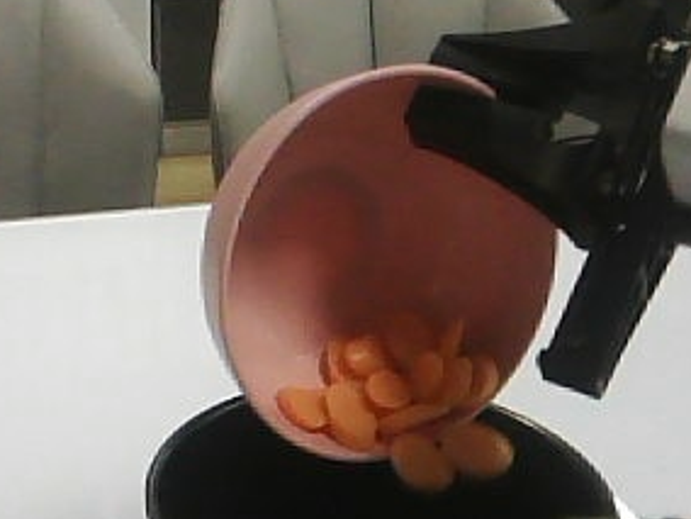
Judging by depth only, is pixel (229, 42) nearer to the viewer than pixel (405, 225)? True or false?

False.

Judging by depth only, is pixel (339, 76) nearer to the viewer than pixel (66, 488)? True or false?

False.

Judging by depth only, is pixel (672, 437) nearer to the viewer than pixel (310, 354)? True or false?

False.

